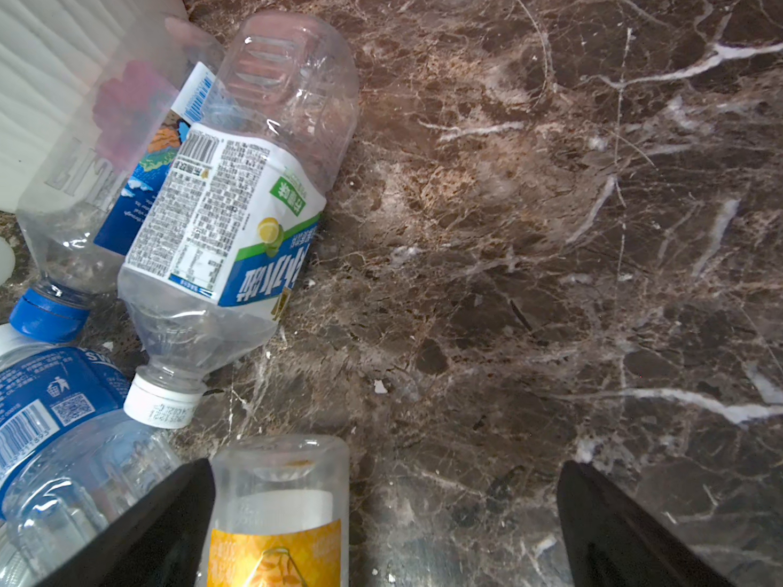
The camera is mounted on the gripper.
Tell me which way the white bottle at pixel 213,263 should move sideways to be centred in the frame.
right
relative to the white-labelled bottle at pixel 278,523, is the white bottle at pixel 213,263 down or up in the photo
up
